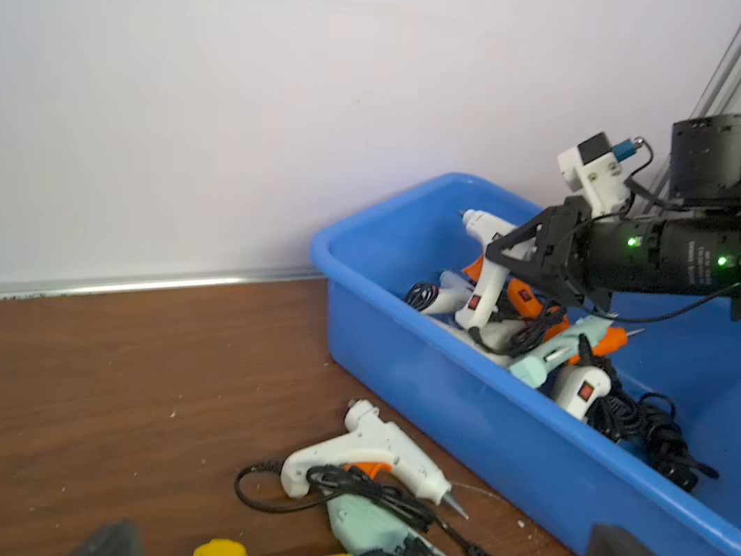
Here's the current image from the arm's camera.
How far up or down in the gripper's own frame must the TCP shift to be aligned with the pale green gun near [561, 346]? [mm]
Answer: Down: 162 mm
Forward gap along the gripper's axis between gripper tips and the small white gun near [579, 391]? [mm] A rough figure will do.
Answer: 240 mm
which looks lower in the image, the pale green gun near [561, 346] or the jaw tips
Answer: The jaw tips
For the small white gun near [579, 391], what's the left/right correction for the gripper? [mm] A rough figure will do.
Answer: Right: 188 mm
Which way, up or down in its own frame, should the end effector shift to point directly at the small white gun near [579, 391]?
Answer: Down
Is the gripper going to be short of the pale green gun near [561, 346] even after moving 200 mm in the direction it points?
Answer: Yes
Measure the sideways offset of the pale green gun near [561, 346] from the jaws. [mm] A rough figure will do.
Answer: Right: 189 mm
